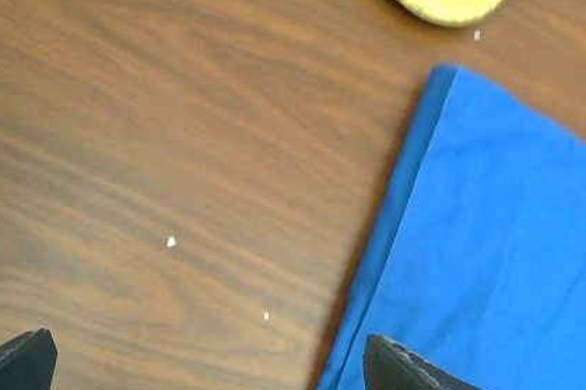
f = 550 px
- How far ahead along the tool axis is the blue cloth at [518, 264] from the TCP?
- 169mm or so.
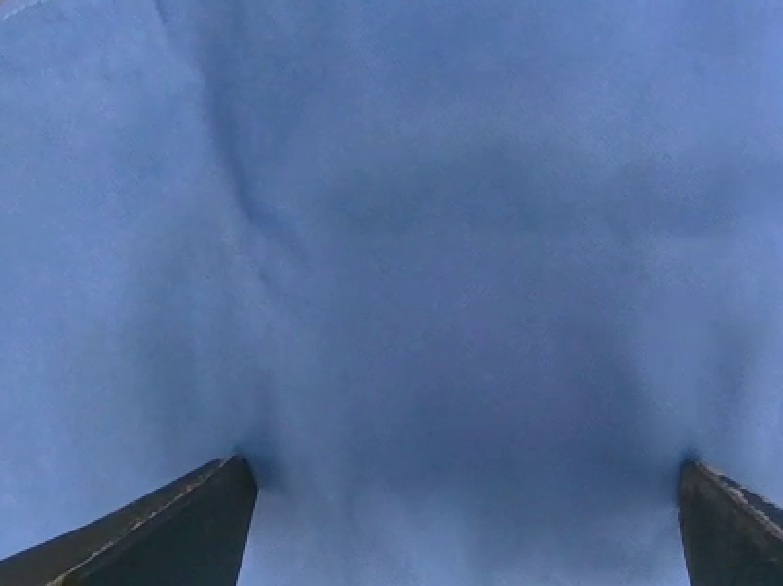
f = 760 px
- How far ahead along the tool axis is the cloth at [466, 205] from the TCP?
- 32mm or so.
